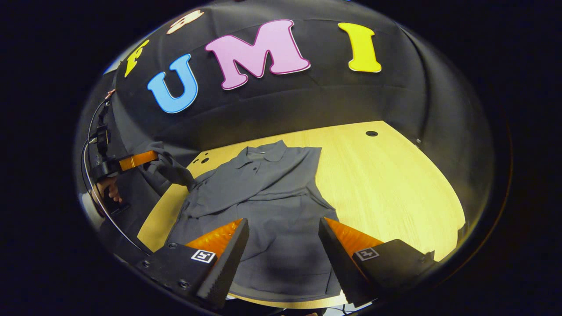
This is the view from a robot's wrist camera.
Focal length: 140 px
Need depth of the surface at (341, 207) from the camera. Depth: 27.4 cm.
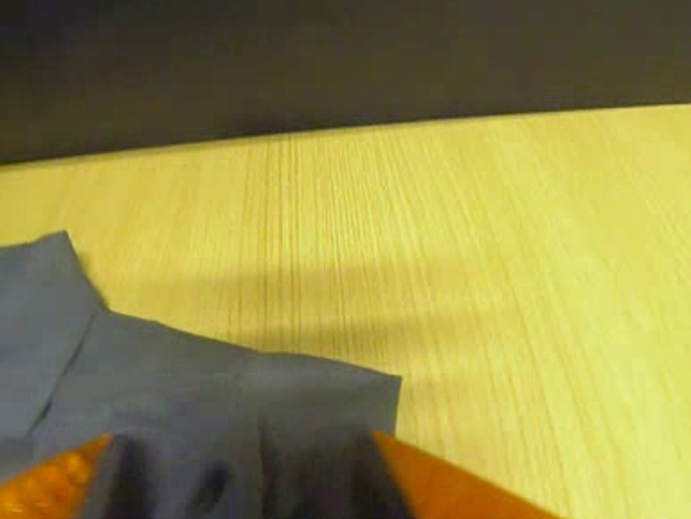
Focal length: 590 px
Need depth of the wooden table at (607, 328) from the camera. Depth: 24.1 cm.
